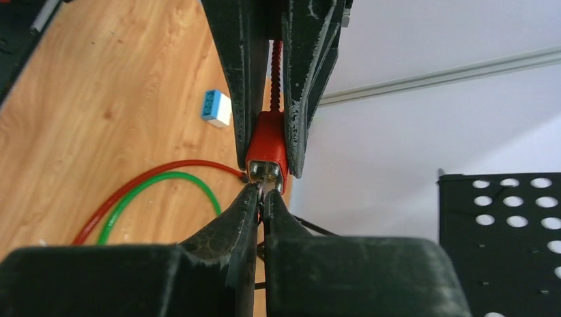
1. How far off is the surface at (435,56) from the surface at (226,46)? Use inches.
Approx. 32.8 inches
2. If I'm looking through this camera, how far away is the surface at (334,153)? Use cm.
Approx. 93.5 centimetres
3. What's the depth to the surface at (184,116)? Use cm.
Approx. 58.8 centimetres
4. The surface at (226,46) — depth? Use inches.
Approx. 4.6 inches
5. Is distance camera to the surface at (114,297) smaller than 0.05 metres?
Yes
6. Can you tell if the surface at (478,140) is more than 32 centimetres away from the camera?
Yes
